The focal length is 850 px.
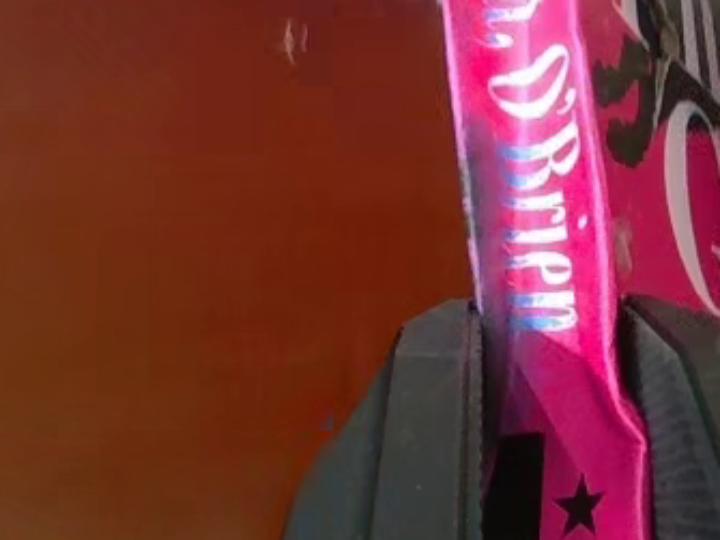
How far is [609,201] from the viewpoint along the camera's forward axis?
0.308ft

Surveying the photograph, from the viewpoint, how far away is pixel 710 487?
6.6cm

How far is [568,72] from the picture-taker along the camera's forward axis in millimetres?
95

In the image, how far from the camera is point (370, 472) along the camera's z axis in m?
0.071

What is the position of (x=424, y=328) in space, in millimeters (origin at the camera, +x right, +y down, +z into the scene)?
(7, 6, 92)

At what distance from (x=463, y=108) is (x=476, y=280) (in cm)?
2.0

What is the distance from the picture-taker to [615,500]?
0.085 m

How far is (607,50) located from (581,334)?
0.036 m

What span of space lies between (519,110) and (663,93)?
3.0 centimetres

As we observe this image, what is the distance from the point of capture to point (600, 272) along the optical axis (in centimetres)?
9.1

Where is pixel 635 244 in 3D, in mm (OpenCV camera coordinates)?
(33, -3, 98)

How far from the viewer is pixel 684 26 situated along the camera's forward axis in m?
0.123

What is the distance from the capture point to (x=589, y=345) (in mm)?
90

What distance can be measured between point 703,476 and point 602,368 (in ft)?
0.073

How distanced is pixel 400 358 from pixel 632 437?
0.026m

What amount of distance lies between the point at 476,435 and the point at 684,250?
0.176ft

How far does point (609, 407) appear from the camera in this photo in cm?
8.7

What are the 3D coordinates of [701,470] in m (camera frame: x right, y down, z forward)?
(0.028, 0.017, 0.068)
